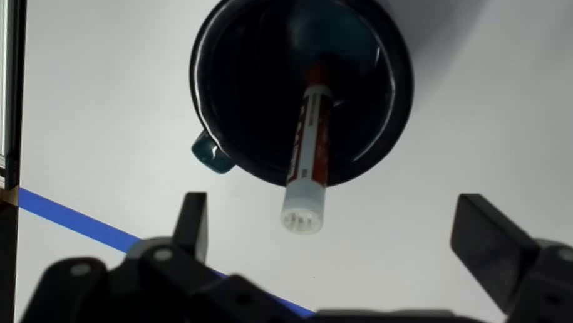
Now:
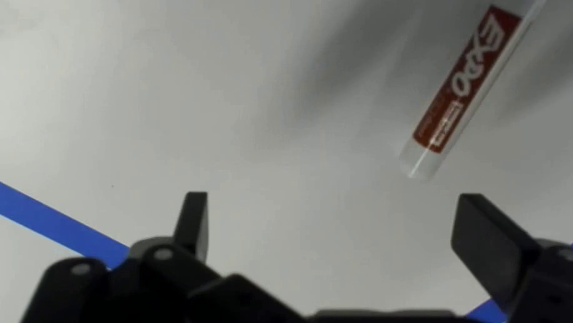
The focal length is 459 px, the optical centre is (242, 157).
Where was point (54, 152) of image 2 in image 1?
[275, 256]
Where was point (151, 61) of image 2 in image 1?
[332, 194]
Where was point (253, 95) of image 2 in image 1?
[403, 205]
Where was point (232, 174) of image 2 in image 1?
[398, 257]
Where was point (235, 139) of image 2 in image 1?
[396, 234]
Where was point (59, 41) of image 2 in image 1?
[275, 191]
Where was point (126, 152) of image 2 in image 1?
[322, 251]
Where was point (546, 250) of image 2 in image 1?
on the gripper
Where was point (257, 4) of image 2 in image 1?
[395, 152]
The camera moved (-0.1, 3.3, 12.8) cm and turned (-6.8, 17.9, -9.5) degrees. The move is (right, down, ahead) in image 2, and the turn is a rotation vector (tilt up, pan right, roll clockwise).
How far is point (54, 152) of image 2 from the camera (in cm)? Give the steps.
Same point in image 1: (275, 256)
Lens distortion: small
With the camera's turn undone = (275, 256) rotated by (6.8, -17.9, 9.5) degrees = (118, 194)
Shift in x = 118 - 54 = 64 px
Pixels from centre = 118 - 242 = -124 px
Depth = (focal length * move right - pixels from centre * move ahead) / shift = (459 * (-0.1) - (-124) * 12.8) / 64 = (-45.9 - (-1587.2)) / 64 = 1541.3 / 64 = 24.1 cm
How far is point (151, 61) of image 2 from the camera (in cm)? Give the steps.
Same point in image 1: (332, 194)
Lens distortion: small
With the camera's turn undone = (332, 194) rotated by (6.8, -17.9, 9.5) degrees = (185, 141)
Shift in y = 141 - 61 = 80 px
Pixels from centre = 141 - 157 = -16 px
Depth = (focal length * move down - pixels from centre * move ahead) / shift = (459 * 3.3 - (-16) * 12.8) / 80 = (1514.7 - (-204.8)) / 80 = 1719.5 / 80 = 21.5 cm
